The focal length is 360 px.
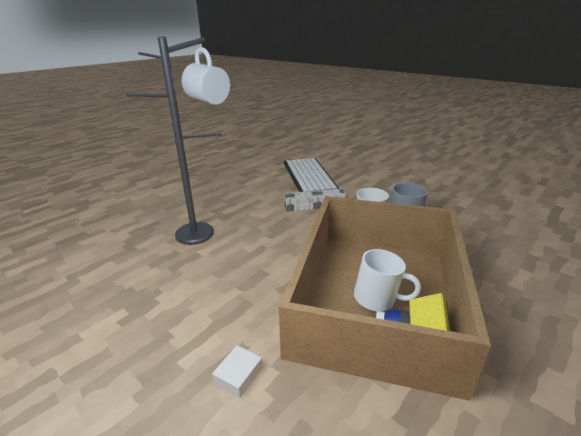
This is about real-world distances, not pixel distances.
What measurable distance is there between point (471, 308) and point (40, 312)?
2.618 ft

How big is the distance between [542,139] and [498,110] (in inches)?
22.29

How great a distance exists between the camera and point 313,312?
54.8cm

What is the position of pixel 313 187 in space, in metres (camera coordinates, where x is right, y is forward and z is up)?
(0.076, 1.186, 0.100)

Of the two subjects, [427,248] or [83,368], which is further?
[427,248]

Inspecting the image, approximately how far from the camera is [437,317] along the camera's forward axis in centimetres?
58.8

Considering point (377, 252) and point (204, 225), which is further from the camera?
point (204, 225)

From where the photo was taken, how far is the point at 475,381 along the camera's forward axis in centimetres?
52.7

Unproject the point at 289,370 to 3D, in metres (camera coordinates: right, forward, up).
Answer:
(-0.002, 0.599, -0.252)

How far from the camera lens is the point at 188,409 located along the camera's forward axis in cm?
54.2

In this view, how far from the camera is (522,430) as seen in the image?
0.509 metres

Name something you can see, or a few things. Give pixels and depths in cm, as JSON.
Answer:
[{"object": "mug", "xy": [205, 80], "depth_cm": 79.9}, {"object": "box", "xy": [310, 199], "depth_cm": 107.0}, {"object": "keyboard", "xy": [309, 175], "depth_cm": 126.9}]

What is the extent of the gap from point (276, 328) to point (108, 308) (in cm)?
34.6

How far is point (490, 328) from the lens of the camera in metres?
0.673

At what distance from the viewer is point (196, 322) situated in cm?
69.4

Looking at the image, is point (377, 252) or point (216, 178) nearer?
point (377, 252)

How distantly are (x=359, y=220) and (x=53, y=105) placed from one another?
2.415m

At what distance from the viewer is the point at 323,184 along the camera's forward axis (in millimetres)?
1203
